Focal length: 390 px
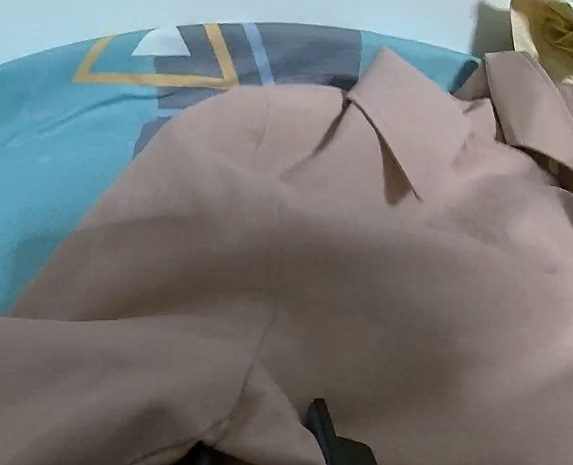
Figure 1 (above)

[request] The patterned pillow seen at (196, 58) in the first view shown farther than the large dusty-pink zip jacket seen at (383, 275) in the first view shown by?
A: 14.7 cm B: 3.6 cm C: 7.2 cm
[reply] A
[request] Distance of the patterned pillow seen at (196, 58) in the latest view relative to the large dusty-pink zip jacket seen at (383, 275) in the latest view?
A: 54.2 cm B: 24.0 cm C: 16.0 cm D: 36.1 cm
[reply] B
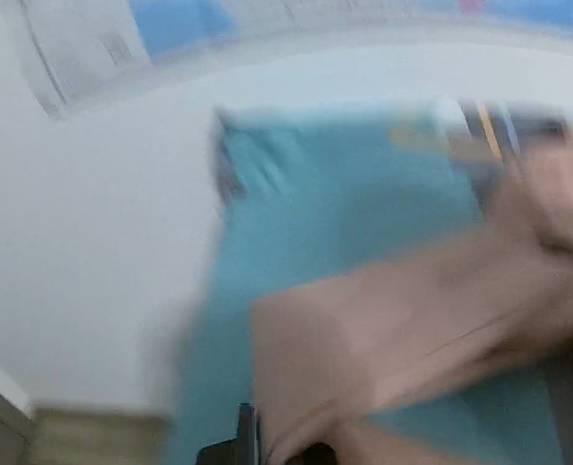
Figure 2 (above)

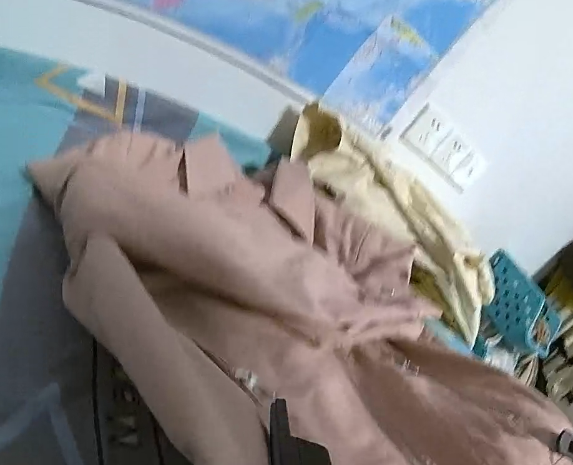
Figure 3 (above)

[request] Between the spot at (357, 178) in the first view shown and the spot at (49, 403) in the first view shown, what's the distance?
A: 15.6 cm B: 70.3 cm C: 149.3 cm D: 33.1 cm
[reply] A
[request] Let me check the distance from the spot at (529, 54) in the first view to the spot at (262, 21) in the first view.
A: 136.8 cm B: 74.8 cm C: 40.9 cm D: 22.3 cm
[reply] D
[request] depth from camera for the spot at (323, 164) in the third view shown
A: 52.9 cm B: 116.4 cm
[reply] A
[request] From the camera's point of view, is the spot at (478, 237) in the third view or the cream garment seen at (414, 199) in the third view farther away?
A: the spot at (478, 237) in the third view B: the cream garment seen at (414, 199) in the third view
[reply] A
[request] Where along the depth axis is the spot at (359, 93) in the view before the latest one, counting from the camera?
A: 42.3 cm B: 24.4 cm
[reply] A
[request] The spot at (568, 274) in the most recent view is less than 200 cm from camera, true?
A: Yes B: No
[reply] A
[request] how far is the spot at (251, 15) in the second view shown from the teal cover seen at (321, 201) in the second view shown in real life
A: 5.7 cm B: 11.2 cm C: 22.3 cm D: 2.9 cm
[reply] C
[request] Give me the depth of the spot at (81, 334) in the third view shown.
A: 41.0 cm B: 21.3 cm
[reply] B
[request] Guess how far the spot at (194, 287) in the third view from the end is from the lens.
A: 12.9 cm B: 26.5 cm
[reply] A
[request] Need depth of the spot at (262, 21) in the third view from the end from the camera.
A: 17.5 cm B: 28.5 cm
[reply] B
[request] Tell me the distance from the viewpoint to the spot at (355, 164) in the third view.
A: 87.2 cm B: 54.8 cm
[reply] B
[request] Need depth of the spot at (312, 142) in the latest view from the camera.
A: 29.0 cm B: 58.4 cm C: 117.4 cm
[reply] B
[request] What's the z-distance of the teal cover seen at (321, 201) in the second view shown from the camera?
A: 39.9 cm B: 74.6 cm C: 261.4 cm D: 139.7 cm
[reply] A
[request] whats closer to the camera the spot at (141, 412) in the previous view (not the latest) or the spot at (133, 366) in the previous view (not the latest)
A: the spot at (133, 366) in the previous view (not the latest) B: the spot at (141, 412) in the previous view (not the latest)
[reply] A
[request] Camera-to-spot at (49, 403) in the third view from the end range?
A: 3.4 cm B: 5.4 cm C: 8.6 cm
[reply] C
